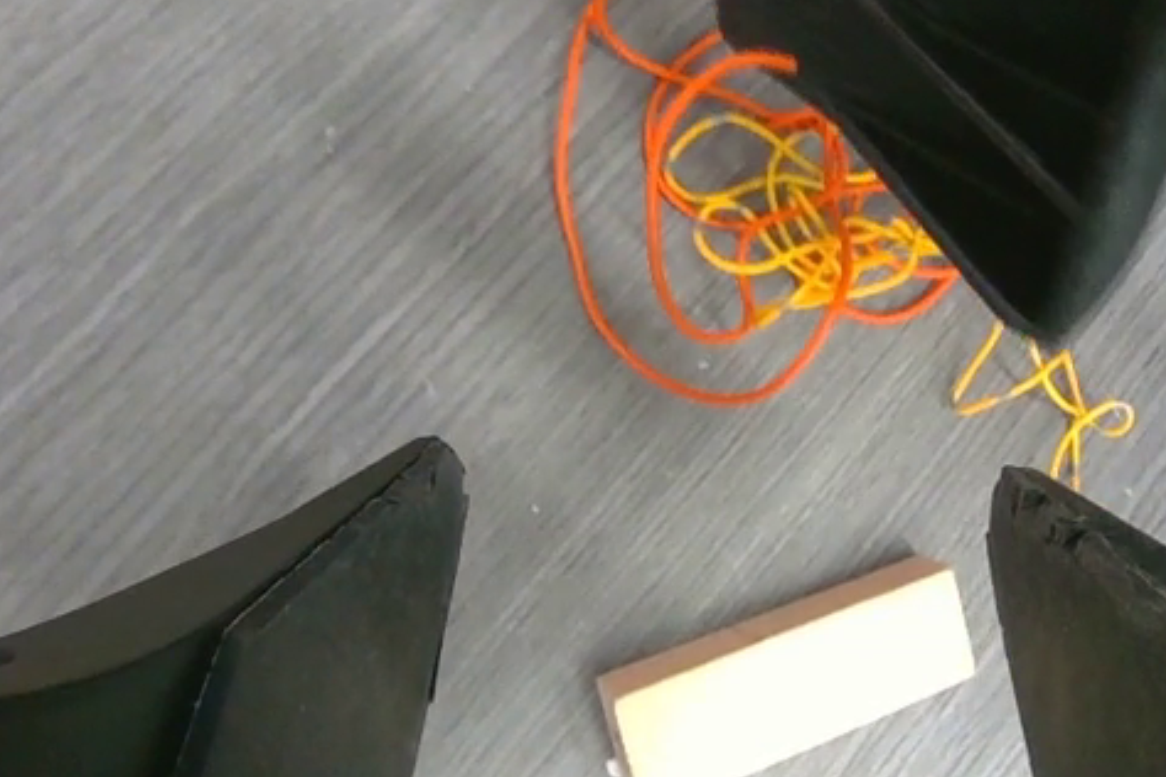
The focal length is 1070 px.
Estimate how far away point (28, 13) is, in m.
0.17
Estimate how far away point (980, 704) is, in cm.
24.0
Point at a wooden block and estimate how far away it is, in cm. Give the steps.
Location: (749, 694)
Opposite edges: (618, 749), (960, 612)
Size in the image = sqrt((960 - 618)**2 + (749 - 612)**2) = 368 px
Real size ~ 7.5 cm
Distance = focal length * real size / size in the image = 1070 * 7.5 / 368 = 21.8 cm
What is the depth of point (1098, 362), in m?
0.25
